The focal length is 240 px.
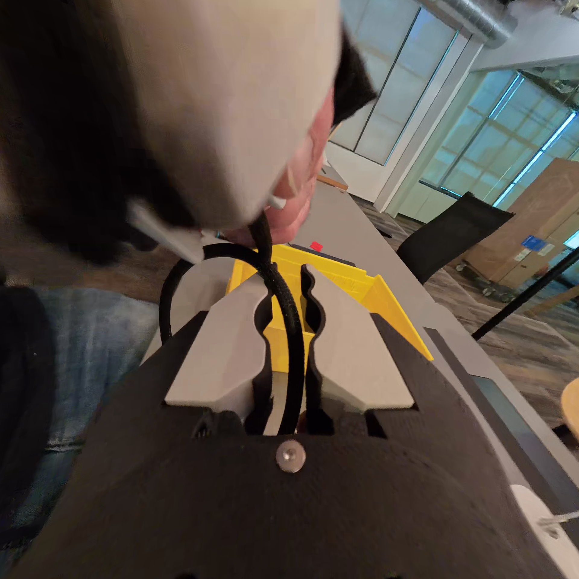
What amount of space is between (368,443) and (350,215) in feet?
4.302

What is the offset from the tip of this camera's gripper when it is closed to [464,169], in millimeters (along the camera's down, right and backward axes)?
(-2391, 3510, -4710)

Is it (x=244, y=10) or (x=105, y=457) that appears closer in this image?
(x=244, y=10)

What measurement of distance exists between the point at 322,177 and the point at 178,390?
181.8cm

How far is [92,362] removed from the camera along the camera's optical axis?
0.293 meters

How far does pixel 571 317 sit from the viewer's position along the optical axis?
159.23 inches

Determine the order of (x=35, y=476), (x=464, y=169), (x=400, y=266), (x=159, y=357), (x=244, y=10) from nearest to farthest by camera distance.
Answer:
(x=244, y=10)
(x=159, y=357)
(x=35, y=476)
(x=400, y=266)
(x=464, y=169)

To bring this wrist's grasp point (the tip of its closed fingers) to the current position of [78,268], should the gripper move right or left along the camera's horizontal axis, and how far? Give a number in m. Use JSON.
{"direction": "left", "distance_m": 0.060}

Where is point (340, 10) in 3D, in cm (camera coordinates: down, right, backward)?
(-414.0, 76.3, -360.4)

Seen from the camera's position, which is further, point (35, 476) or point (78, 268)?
point (35, 476)

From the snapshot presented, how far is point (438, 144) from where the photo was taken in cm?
436.5

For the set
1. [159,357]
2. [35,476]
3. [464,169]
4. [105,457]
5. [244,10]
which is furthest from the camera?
[464,169]

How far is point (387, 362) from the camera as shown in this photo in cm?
7.5

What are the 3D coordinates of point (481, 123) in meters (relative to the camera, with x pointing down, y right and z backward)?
(-3.015, 3.486, -4.404)

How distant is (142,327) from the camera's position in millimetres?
364

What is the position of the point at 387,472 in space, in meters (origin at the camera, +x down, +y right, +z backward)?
(0.036, 0.019, -0.047)

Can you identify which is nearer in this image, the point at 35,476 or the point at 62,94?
the point at 62,94

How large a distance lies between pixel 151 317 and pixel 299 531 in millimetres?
411

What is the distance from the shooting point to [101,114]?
0.033 m

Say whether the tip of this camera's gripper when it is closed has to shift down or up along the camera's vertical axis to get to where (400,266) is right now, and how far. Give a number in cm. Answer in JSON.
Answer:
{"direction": "up", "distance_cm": 7.4}

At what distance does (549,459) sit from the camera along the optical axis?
1.388 ft

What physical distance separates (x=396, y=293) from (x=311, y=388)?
0.714 metres

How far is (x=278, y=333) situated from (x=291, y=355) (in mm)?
188

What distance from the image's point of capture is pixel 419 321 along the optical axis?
2.098 feet

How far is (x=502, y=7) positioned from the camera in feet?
10.217

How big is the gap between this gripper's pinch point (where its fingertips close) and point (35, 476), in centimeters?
28.7

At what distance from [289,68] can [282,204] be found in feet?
0.196
